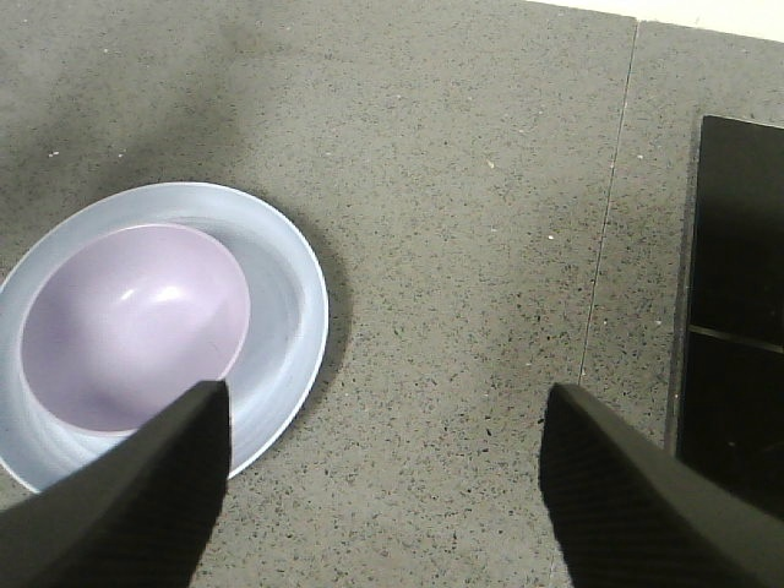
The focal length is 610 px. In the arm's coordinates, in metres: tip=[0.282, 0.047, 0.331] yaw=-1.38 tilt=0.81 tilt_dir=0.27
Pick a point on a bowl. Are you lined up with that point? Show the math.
Bowl: at (140, 317)
Where the gripper would land, going straight down: (414, 513)
Offset right in the image ≈ -0.183 m
Offset up in the image ≈ 0.119 m
Image right, in the arm's axes = (cos(yaw), sin(yaw)) = (cos(-1.38), sin(-1.38)) = (0.190, -0.982)
Image up, in the arm's axes = (-sin(yaw), cos(yaw)) = (0.982, 0.190)
Move = offset right * image right + offset up * image up = -0.183 * (0.190, -0.982) + 0.119 * (0.982, 0.190) = (0.082, 0.202) m
Goal = tip + move = (0.282, 0.047) + (0.082, 0.202) = (0.364, 0.249) m
Length of the move = sqrt(0.082^2 + 0.202^2) = 0.218 m
Lined up (within 0.02 m)? 0.218 >= 0.02, so no
